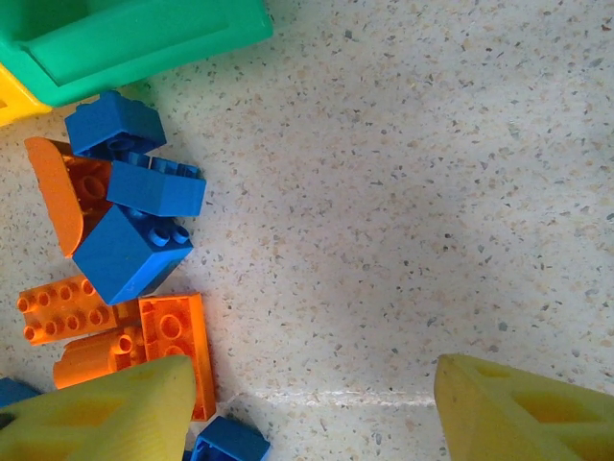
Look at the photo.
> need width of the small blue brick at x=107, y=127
4.4 cm
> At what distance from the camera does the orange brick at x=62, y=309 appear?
20.0 cm
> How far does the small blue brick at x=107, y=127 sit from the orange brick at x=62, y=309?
10.2 cm
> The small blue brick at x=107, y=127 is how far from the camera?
17.1 cm
